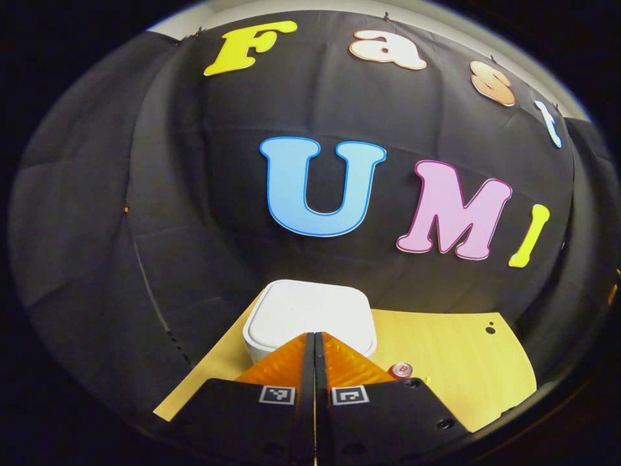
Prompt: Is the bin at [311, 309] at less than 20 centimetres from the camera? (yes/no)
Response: no

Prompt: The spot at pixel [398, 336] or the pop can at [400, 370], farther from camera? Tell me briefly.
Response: The more distant is the spot at pixel [398, 336].

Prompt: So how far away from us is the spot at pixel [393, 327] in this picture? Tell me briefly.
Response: Estimated at 63.7 centimetres.

